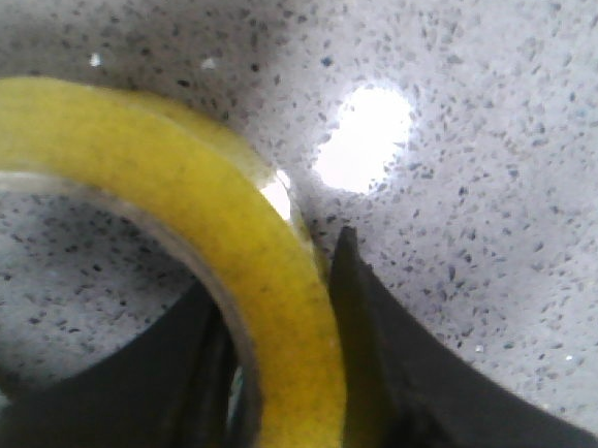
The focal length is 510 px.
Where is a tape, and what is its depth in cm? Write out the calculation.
Position in the image: (135, 146)
Edge pixels: (17, 79), (344, 381)
Apparent span = √((344 - 17)² + (381 - 79)²) = 445 px
Actual span ≈ 7.4 cm
Depth = focal length × actual span / apparent span = 510 × 7.4 / 445 = 8.5 cm
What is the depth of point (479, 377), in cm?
7.4
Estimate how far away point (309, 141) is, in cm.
13.1
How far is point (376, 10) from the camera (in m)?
0.126
